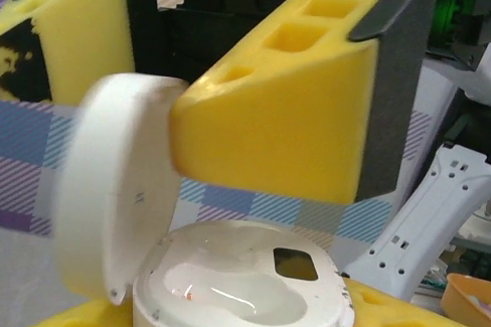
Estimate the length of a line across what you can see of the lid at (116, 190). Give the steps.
Physical size ≈ 3.8 cm
Edges: (103, 297), (132, 74)
Apparent size = √((132 − 103)² + (297 − 74)²) = 225 px
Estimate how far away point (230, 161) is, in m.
0.070
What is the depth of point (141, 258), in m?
0.073
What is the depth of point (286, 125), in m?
0.069
